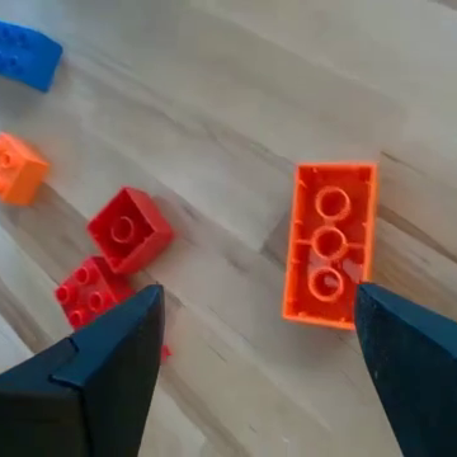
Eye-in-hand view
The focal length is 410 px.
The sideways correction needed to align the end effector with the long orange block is 0.033 m right.
